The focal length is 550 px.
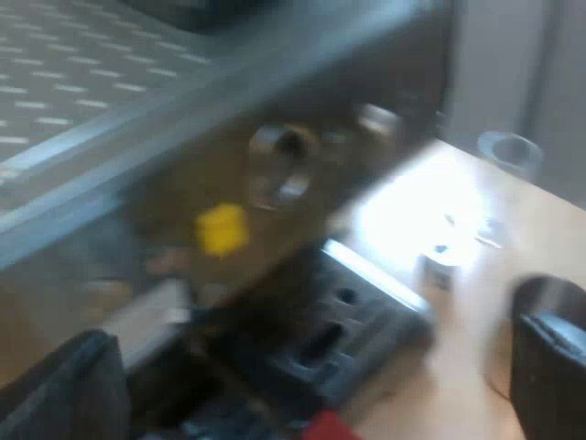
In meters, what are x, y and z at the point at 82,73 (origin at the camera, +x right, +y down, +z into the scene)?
(-0.092, -0.068, 0.238)

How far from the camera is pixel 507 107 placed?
4.229 feet

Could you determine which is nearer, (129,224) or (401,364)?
(129,224)

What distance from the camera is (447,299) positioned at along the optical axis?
0.570m

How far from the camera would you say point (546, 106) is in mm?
1234

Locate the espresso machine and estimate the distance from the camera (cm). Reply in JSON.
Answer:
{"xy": [183, 119], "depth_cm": 21.7}

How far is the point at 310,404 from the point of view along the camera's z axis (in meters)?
0.268

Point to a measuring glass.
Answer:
[508, 150]

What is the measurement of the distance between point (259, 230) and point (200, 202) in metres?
0.048

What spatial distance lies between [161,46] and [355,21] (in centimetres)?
9.5

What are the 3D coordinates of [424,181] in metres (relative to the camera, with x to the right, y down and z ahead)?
(0.158, -0.066, 0.709)

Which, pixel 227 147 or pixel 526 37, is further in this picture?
pixel 526 37

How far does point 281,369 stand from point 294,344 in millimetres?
181

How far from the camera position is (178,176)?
0.712ft

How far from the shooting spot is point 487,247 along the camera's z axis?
0.625 m

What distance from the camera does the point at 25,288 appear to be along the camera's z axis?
0.189 metres

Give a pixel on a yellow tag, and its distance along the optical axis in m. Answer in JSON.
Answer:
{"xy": [222, 229], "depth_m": 0.248}

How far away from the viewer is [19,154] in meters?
0.192

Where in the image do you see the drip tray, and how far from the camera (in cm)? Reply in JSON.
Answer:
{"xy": [366, 315], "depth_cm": 48.1}

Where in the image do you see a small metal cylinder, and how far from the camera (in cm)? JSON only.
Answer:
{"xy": [439, 266], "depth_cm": 56.7}

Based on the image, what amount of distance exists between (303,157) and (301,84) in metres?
0.036
